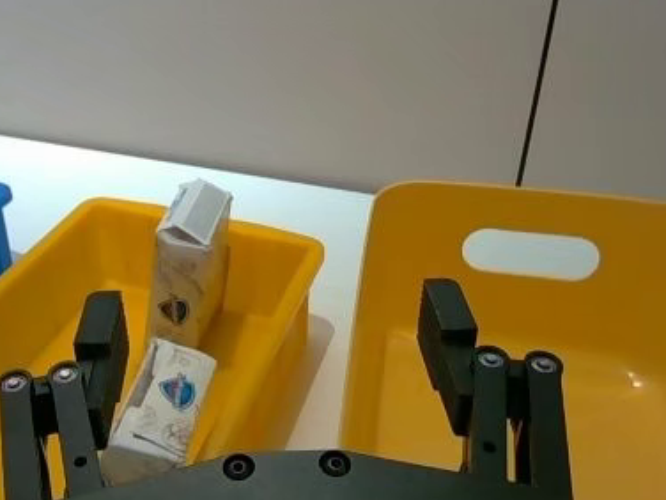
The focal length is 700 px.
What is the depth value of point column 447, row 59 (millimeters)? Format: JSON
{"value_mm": 519}
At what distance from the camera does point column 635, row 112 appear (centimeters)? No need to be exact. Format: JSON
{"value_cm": 51}
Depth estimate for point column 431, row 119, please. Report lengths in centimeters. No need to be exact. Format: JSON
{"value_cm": 55}
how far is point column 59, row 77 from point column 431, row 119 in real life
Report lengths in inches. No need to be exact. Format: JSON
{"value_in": 14}
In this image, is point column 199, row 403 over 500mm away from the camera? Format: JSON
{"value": false}
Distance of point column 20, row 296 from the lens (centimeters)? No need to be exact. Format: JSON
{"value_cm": 41}
